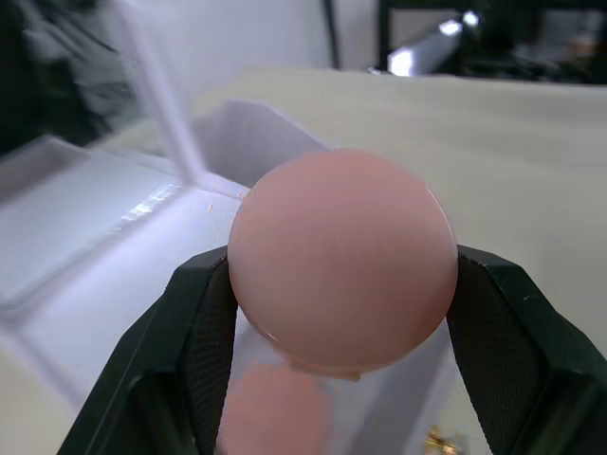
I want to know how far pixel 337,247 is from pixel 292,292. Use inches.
Around 0.6 in.
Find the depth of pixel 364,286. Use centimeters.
8.3 cm.
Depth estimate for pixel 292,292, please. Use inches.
Roughly 3.3 in.
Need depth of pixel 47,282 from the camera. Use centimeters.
Maybe 23.8 cm.
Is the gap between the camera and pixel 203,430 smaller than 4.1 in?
yes
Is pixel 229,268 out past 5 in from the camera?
no
